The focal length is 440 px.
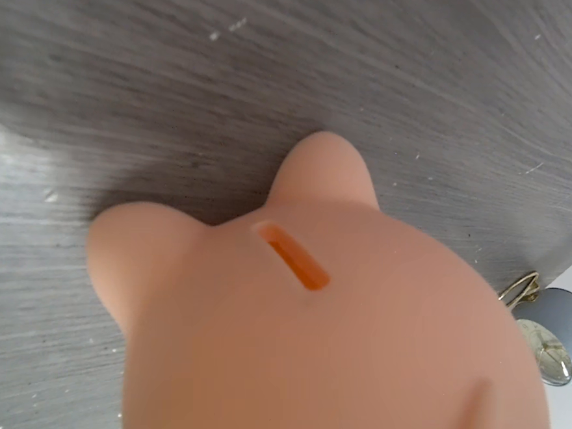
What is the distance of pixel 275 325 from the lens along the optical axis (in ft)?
0.27

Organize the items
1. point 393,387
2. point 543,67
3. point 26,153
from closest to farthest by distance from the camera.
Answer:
point 393,387
point 26,153
point 543,67

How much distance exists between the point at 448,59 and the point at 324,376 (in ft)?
0.35

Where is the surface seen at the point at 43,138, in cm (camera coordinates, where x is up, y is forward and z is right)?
(1.5, 9.9, -5.1)

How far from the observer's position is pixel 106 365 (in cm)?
17.2

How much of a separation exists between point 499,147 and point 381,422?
161mm

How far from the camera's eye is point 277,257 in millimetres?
94

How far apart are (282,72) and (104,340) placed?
0.11m

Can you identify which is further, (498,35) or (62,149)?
(498,35)

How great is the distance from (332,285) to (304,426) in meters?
0.03

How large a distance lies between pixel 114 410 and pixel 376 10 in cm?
18.8

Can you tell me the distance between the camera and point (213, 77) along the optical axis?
10.7 cm

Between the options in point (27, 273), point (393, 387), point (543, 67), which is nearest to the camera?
point (393, 387)

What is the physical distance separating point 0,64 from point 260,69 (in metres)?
0.05

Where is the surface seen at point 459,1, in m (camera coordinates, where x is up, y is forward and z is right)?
(0.057, 0.124, 0.051)

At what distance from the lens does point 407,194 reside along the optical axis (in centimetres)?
18.8

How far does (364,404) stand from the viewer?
0.07m

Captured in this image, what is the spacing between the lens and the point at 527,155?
0.22m

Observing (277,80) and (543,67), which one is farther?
(543,67)

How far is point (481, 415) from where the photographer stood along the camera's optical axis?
7.7 cm

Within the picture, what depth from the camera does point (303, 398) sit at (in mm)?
76

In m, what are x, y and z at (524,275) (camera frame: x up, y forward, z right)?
(-0.058, 0.412, 0.240)

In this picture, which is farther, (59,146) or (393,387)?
(59,146)
